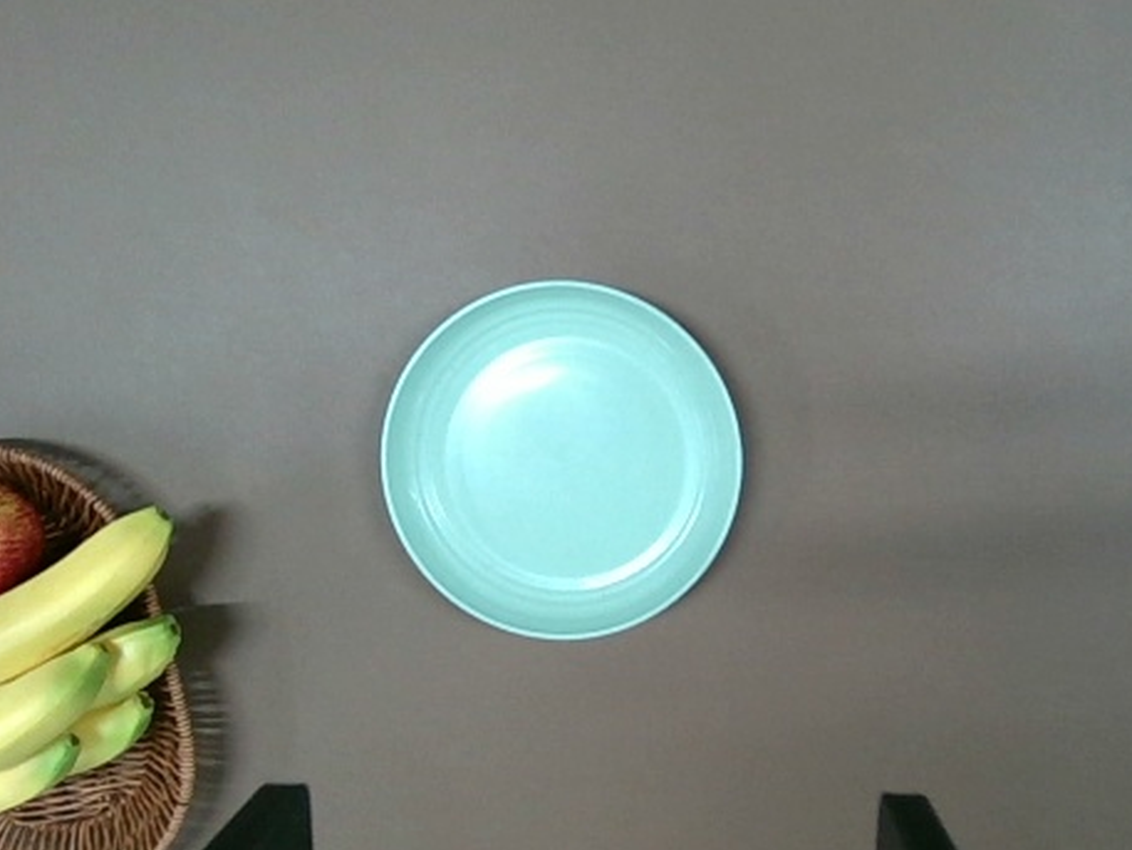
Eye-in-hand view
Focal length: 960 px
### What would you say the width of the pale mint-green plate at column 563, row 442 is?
For the pale mint-green plate at column 563, row 442, the width is 19.9cm.

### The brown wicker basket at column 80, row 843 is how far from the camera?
The estimated depth of the brown wicker basket at column 80, row 843 from the camera is 57.6cm.

